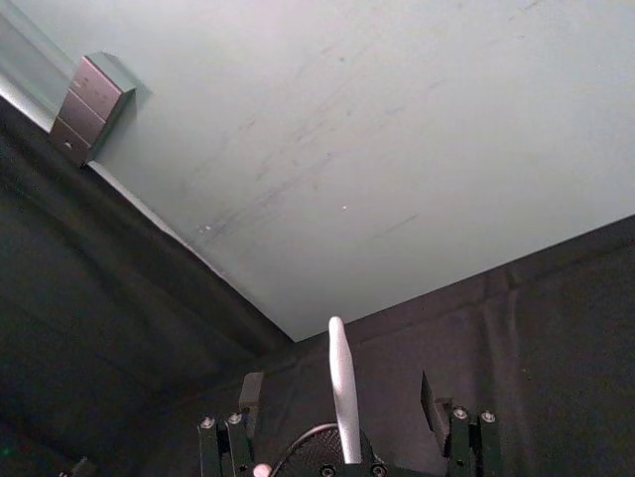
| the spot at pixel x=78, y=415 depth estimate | 34 inches |
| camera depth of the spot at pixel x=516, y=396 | 12 inches |
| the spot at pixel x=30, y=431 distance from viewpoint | 31 inches |
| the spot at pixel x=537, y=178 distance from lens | 26 inches |
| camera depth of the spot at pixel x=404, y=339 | 16 inches |
